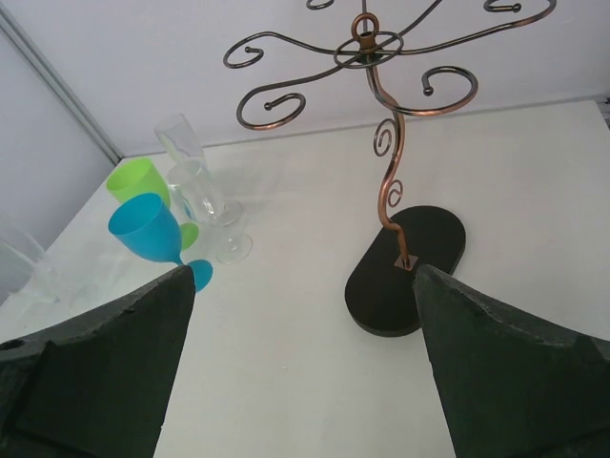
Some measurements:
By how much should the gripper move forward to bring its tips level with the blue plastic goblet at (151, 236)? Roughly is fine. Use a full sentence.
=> Looking down the gripper's axis, the fingertips are behind the blue plastic goblet at (151, 236) by 23 centimeters.
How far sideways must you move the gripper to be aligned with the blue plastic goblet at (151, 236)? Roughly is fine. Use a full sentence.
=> Seen from the wrist camera, the blue plastic goblet at (151, 236) is offset from the fingertips by 21 centimeters to the left.
